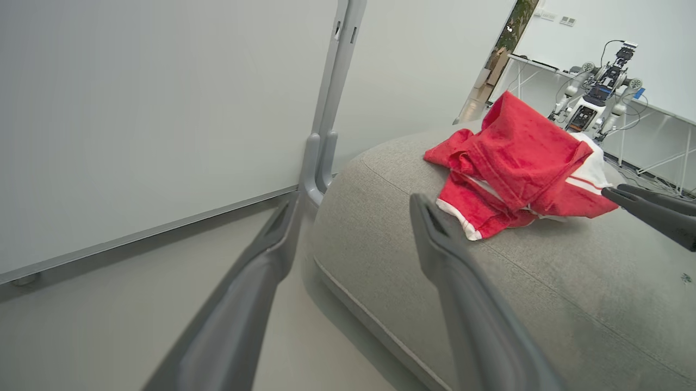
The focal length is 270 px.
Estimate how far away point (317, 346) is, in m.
0.478
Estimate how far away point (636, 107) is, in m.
2.605
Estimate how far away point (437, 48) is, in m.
0.897
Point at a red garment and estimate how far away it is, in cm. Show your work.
Location: (513, 162)
Edge pixels: (439, 198), (582, 141)
Size in the image = √((582 − 439)² + (198 − 141)²) = 154 px
True size ≈ 18.4 cm
Depth = focal length × true size ÷ size in the image = 270 × 18.4 ÷ 154 = 32.3 cm
